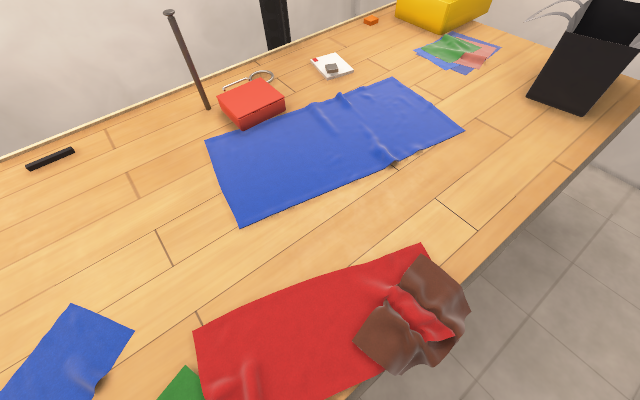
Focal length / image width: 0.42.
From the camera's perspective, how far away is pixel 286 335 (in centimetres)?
57.1

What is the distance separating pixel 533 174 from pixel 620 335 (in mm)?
1026

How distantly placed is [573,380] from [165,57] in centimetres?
275.9

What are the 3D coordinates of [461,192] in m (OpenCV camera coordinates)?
(0.384, -0.020, 0.770)

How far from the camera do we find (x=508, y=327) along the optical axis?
4.081ft

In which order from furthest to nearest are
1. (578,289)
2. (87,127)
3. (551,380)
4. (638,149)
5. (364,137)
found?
(638,149), (578,289), (551,380), (87,127), (364,137)

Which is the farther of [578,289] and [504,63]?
[578,289]

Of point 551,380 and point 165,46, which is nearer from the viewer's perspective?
point 551,380

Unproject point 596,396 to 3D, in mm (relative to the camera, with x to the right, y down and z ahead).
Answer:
(1061, 754, 1090)

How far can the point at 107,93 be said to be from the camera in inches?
72.40

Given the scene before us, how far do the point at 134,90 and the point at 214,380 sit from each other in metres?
2.058

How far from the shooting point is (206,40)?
79.03 inches

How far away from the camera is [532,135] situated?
2.923 ft

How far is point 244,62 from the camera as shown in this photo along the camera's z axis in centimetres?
119.8

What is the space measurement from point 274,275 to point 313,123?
21.10 inches

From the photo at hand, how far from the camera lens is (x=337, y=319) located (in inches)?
23.04

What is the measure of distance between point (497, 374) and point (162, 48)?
8.364 feet

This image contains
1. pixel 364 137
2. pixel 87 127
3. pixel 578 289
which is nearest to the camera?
pixel 364 137

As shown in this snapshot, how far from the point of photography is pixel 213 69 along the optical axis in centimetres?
216.5

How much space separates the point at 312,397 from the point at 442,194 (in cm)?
56.8

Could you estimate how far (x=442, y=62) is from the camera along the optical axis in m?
1.161

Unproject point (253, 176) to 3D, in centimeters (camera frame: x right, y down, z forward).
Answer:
(-19.4, -6.8, 82.7)

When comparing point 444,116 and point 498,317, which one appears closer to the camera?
point 444,116
